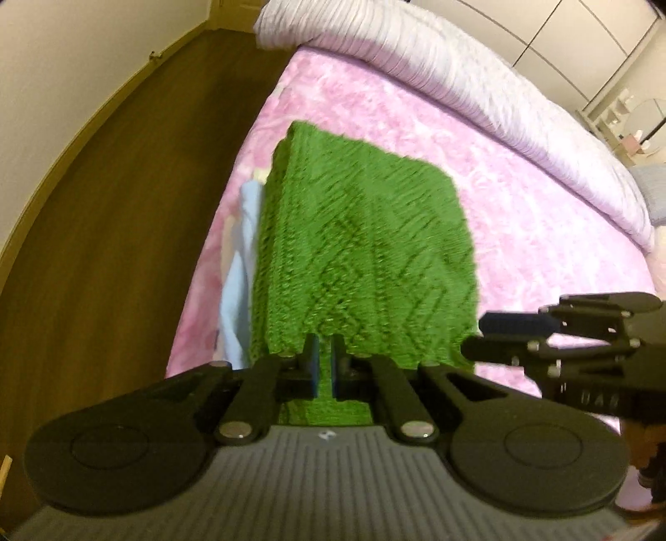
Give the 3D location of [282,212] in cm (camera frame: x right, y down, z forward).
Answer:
(-3.1, -3.8, 21.7)

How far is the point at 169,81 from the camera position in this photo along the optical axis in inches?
48.74

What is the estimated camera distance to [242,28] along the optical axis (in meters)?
1.594

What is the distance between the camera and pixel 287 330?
18.6 cm

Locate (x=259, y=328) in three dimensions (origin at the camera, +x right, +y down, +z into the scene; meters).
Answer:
(-0.042, 0.039, 0.188)

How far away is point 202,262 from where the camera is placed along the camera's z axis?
1.076ft

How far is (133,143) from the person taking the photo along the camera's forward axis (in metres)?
1.031

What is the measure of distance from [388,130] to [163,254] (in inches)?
30.06

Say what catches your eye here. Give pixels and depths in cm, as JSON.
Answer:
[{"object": "pink bed", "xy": [520, 199], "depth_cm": 65.5}, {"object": "folded green sweater", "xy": [366, 249], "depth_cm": 21.8}]

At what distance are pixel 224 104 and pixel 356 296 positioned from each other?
1.409m

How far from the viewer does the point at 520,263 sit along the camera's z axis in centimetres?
54.1

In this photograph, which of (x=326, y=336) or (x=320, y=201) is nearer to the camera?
(x=326, y=336)

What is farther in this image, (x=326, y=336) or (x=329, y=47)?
(x=329, y=47)

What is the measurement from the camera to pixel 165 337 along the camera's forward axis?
0.800 m

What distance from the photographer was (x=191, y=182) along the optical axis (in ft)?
3.417

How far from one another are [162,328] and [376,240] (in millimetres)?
807

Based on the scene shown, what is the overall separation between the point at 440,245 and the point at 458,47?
830 mm

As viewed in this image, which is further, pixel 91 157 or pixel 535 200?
pixel 91 157
